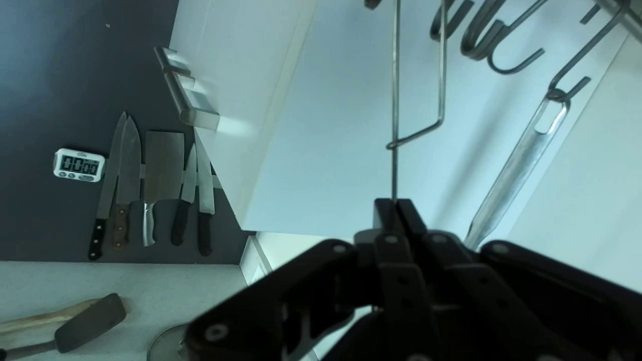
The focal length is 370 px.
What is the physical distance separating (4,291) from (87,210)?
0.201 m

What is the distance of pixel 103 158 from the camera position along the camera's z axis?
77.3 centimetres

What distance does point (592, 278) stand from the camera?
0.105m

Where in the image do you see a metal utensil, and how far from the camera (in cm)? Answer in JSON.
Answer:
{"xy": [518, 165], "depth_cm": 26.8}

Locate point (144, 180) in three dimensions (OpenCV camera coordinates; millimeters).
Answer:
(-407, -3, 833)

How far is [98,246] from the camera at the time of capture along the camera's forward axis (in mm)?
848

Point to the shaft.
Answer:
(394, 173)

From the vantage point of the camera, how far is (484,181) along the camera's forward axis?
0.359 meters

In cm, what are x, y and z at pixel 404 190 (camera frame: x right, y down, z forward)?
(7.0, 0.8, 32.1)

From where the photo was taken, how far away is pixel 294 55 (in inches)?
9.11

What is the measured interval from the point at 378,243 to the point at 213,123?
282mm

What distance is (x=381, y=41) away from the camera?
0.792 ft

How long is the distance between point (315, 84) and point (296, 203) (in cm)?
8.9

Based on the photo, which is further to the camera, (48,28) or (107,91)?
(107,91)

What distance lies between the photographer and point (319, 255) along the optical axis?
0.115m

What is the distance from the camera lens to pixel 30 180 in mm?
734

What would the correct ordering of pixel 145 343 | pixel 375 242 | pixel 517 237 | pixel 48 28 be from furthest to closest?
pixel 145 343 > pixel 48 28 > pixel 517 237 > pixel 375 242

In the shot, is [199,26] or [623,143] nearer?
[623,143]

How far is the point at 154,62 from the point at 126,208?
33.5 centimetres
